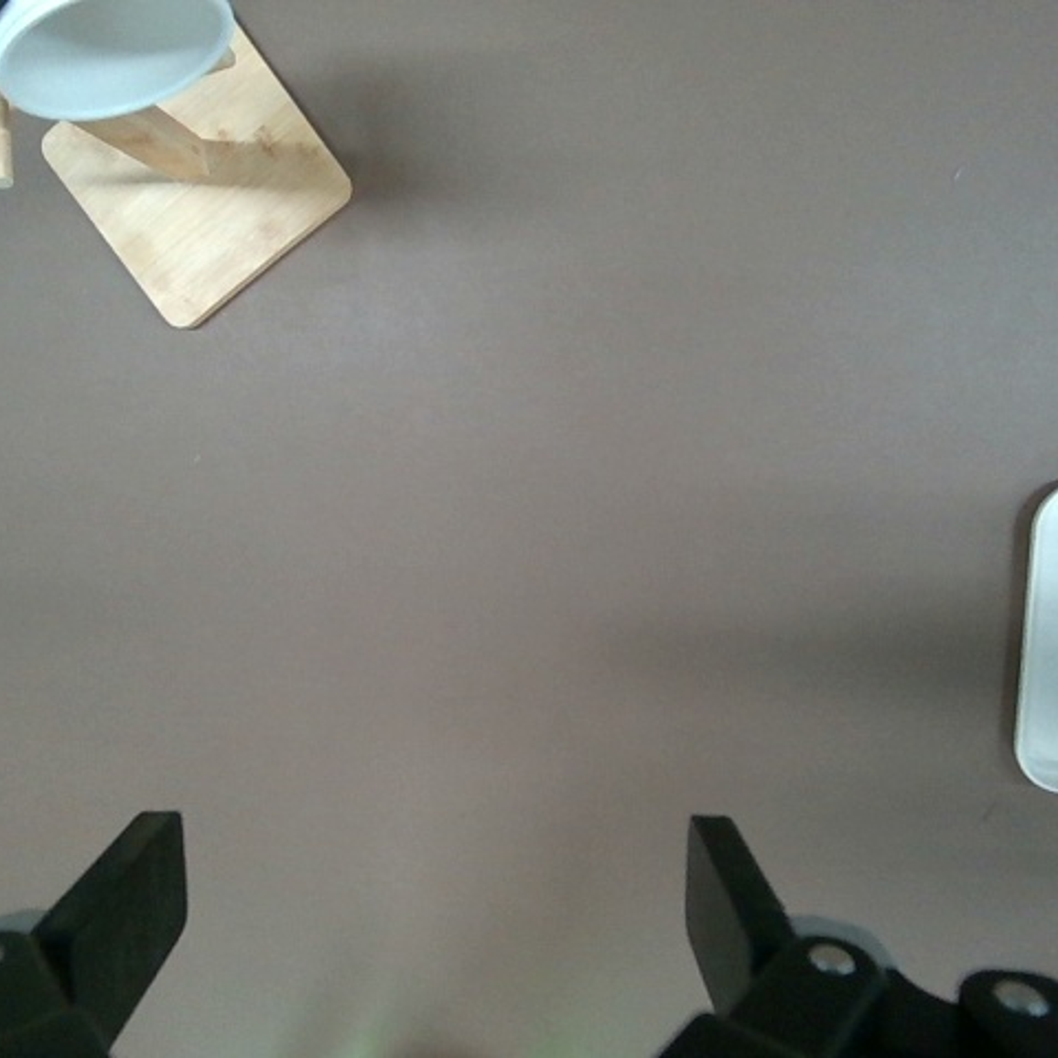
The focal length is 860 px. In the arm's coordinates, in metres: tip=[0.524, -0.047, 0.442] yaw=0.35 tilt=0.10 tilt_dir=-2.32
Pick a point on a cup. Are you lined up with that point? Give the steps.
Cup: pixel (73, 60)
Spot straight below the gripper: (530, 544)
Error right in the image ≈ -0.150 m
Error up in the image ≈ 0.216 m
Image right, in the arm's axes = (cos(yaw), sin(yaw)) = (cos(0.35), sin(0.35)) = (0.939, 0.343)
Image up, in the arm's axes = (-sin(yaw), cos(yaw)) = (-0.343, 0.939)
Move = error right · image right + error up · image up = -0.150 · (0.939, 0.343) + 0.216 · (-0.343, 0.939) = (-0.215, 0.151) m
Target = tip + move = (0.524, -0.047) + (-0.215, 0.151) = (0.309, 0.104) m
Length of the move = √((-0.215)² + 0.151²) = 0.263 m
Lined up (within 0.02 m)? 0.263 ≥ 0.02, so no
